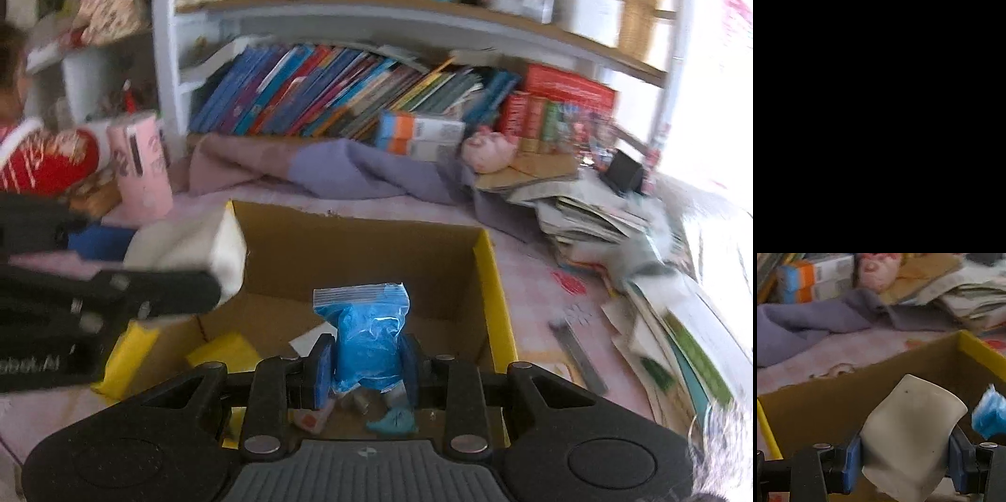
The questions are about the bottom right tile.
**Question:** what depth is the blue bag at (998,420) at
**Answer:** about 0.196 m

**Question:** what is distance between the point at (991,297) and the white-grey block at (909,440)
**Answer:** about 0.497 m

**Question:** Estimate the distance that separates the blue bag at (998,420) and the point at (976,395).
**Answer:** about 0.173 m

